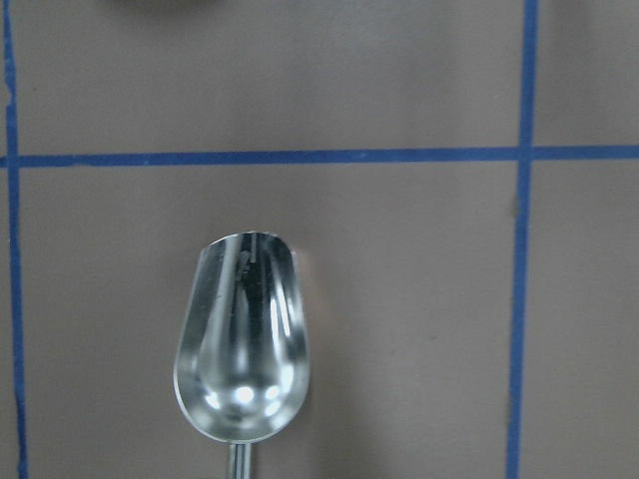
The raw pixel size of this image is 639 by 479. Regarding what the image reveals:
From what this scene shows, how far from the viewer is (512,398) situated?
354 mm

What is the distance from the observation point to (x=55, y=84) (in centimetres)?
36.7

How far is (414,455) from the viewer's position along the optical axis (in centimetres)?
36.3

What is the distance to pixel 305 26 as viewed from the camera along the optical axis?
347 millimetres

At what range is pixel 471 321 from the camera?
352mm

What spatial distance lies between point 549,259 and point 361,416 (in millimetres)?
187

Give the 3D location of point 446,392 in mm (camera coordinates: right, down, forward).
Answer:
(98, 120, 358)

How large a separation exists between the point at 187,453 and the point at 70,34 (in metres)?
0.349

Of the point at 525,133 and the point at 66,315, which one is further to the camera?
the point at 66,315

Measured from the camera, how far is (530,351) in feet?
1.149

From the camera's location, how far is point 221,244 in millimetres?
348

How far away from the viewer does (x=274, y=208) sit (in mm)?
359

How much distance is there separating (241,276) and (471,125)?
0.204m

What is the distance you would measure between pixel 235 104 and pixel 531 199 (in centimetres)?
23.5

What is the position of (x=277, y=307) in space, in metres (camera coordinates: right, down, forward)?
(-0.032, 0.052, 0.342)

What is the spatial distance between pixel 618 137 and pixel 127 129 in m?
0.370

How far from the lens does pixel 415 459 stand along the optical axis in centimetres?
36.4

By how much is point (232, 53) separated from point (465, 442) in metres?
0.351

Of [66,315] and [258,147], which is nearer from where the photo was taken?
[258,147]

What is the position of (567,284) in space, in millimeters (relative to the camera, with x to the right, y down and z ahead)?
(184, 35, 344)

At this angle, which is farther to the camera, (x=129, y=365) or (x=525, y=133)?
(x=129, y=365)
